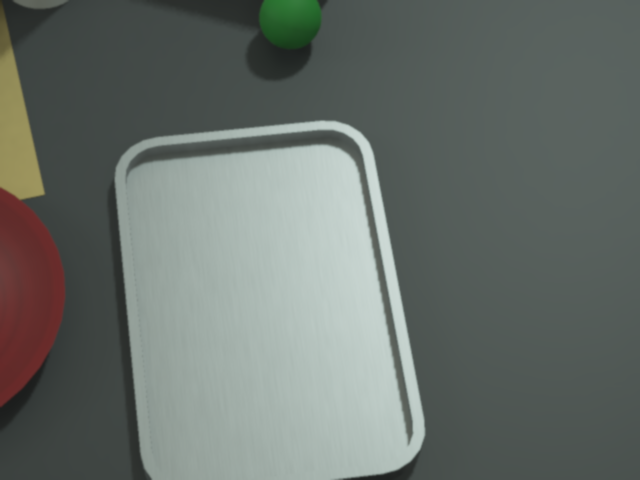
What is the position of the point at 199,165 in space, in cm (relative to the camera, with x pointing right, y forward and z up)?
(-8.0, 113.0, 4.9)

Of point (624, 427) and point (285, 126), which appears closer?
point (624, 427)

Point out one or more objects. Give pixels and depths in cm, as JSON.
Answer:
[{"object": "tray", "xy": [265, 308], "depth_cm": 107.4}]

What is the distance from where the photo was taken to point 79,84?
116.6 cm

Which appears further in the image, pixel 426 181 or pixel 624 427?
pixel 426 181

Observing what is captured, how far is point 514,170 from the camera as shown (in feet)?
3.735

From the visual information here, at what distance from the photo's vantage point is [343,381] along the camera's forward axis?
1049mm

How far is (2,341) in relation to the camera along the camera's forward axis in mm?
1051

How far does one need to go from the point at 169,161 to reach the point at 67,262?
0.324 feet

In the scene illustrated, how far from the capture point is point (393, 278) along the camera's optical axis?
1.077 meters

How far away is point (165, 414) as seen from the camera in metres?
1.034

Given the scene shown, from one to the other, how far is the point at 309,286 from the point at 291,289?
0.46 inches

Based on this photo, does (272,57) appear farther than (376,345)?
Yes

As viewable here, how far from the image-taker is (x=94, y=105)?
45.55 inches

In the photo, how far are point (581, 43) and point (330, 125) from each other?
19.5 centimetres

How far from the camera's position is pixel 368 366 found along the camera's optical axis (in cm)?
105.5

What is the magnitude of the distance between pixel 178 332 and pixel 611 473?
27.8cm

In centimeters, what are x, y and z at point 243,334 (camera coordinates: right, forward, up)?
(-4.8, 106.4, -5.9)
